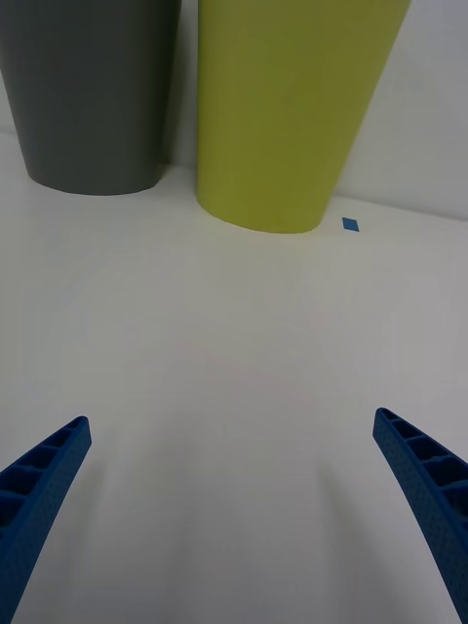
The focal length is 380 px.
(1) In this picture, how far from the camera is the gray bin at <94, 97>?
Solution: 0.357 m
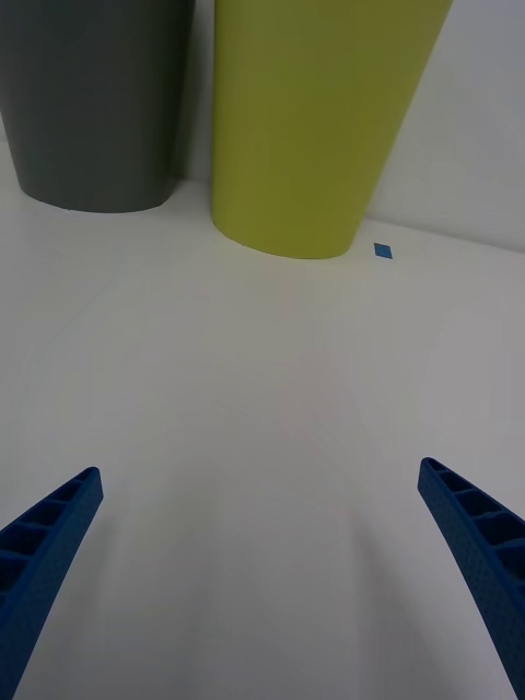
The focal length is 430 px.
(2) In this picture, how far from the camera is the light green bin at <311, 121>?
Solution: 0.335 m
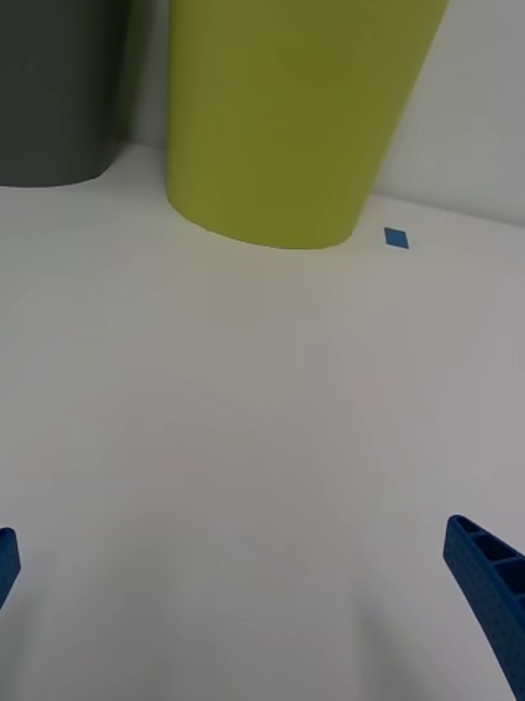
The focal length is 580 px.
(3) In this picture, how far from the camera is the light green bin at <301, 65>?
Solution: 0.343 m
